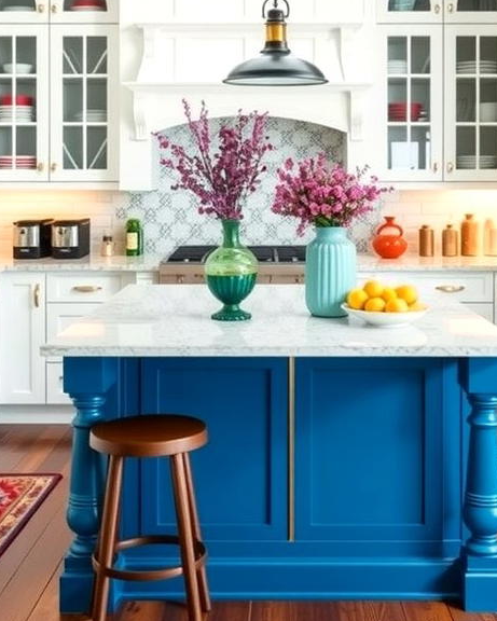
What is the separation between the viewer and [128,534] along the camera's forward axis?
3326mm

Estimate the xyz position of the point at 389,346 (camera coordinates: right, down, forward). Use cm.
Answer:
(41, 10, 288)

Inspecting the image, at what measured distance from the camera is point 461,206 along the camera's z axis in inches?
234

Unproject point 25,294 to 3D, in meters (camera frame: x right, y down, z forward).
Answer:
(-1.22, -0.09, 5.42)

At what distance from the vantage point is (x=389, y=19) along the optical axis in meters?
5.48

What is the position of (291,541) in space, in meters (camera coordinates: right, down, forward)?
(0.14, 0.75, 3.29)

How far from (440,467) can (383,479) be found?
189mm

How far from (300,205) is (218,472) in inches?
36.7

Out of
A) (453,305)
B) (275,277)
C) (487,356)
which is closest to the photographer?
(487,356)

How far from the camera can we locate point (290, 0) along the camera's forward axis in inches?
209

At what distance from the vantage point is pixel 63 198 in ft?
19.6

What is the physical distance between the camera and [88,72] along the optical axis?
5.57 metres

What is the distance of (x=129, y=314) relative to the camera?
11.3 feet

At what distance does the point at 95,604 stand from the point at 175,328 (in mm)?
855

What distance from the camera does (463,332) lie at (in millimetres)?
3106

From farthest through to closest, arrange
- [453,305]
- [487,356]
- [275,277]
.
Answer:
[275,277] → [453,305] → [487,356]

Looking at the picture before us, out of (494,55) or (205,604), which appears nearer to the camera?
(205,604)

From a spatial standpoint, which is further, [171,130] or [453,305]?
[171,130]

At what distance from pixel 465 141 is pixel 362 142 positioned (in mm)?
588

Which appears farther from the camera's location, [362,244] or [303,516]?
[362,244]

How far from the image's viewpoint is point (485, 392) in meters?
3.01

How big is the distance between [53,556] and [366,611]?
1186 millimetres

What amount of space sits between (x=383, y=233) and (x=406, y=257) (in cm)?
20
